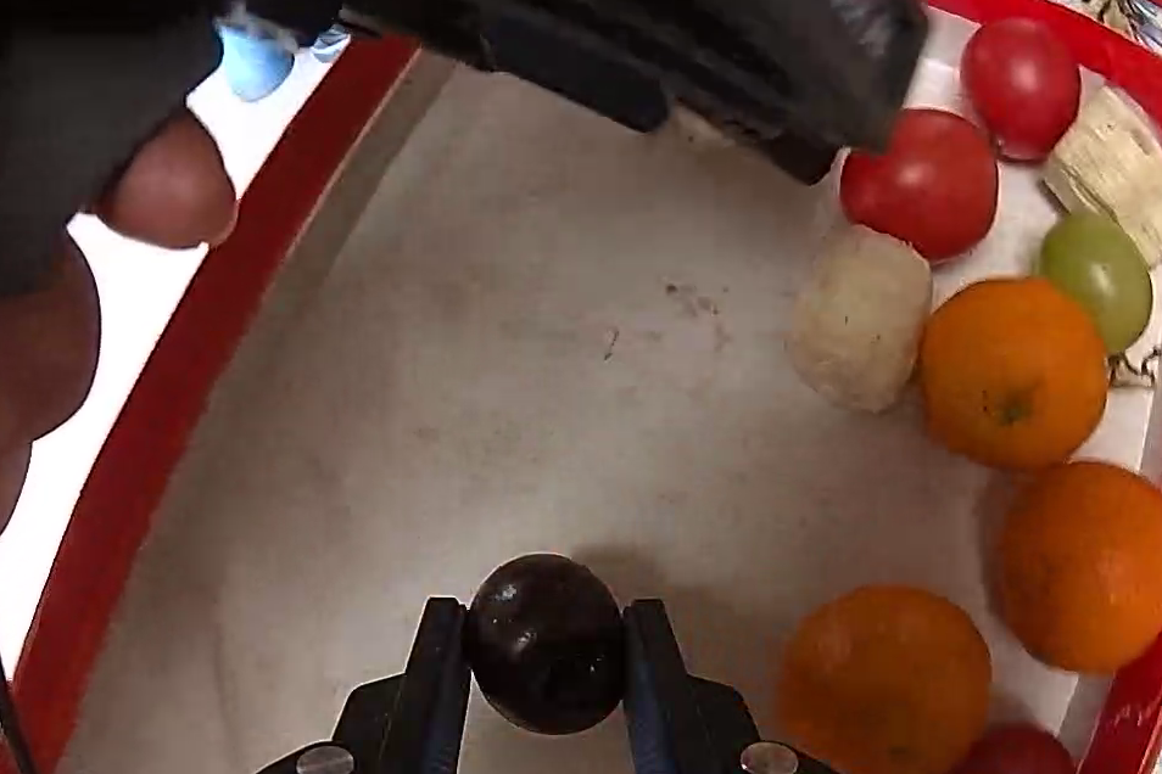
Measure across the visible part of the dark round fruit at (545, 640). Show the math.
Real span ≈ 2.9 cm
Edges: (545, 554), (545, 734)
Span in the image = 734 - 554 = 180 px
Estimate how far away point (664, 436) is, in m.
0.145
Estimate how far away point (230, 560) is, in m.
0.163
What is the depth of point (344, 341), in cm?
17.3
